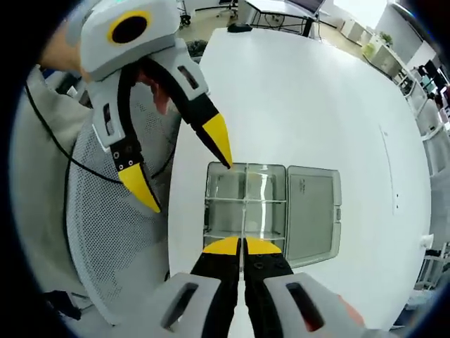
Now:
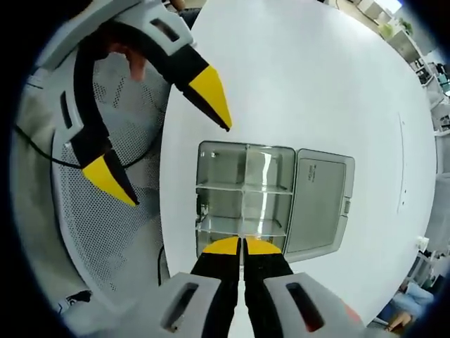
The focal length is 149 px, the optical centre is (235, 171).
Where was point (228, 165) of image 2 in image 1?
[230, 184]
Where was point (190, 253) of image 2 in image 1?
hidden
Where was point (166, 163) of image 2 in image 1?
[176, 183]
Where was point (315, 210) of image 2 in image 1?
[309, 219]
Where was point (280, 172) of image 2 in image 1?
[275, 189]
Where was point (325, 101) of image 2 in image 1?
[310, 127]
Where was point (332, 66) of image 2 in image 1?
[316, 96]
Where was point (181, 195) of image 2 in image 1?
[188, 211]
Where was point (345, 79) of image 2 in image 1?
[327, 106]
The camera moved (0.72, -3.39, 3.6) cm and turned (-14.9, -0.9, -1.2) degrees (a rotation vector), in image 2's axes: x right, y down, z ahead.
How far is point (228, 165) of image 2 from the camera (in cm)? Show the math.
In image 1: (230, 184)
Lens distortion: small
With the camera's turn undone = (230, 184) rotated by (14.9, 0.9, 1.2) degrees = (232, 145)
Disparity in y = 145 - 165 = -20 px
Pixels from centre = 145 - 171 = -26 px
Depth = (focal length * move down - pixels from centre * move ahead) / disparity = (149 * (-3.39) - (-26) * 3.6) / (-20) = (-505.11 - (-93.6)) / (-20) = -411.51 / (-20) = 20.6 cm
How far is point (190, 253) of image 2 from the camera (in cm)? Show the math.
In image 1: hidden, so can't triangulate
Estimated depth ≈ 22.4 cm
